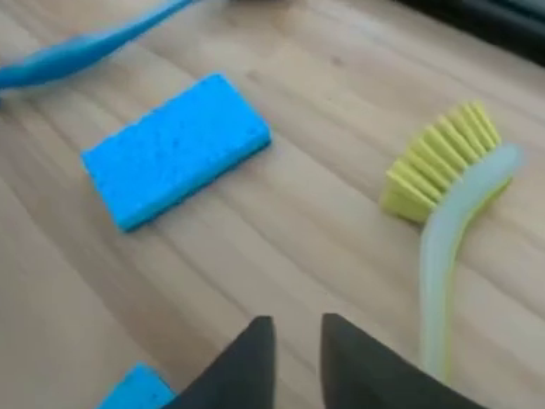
### After a horizontal flip of this photo, the blue rectangular sponge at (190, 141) would be on which side of the gripper: right or left?
Right.

### If the blue rectangular sponge were slid sideways to the nearer side edge of the photo, which edge would it reach, left or right?
Left.

